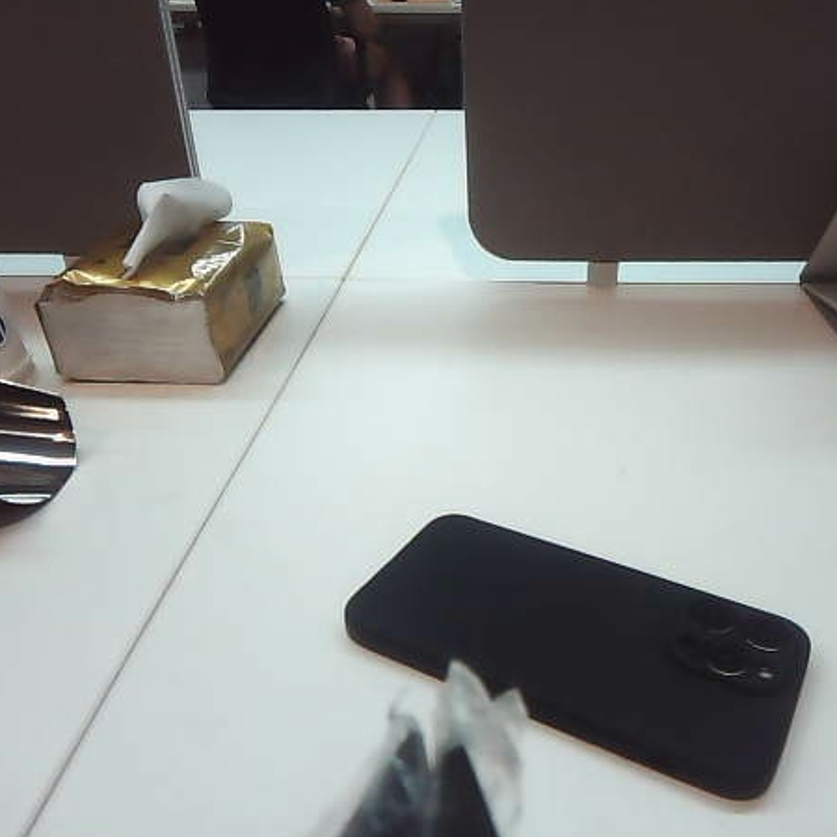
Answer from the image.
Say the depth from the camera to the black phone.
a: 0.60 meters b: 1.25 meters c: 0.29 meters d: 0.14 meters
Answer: c: 0.29 meters
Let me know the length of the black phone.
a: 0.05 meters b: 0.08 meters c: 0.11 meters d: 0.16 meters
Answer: d: 0.16 meters
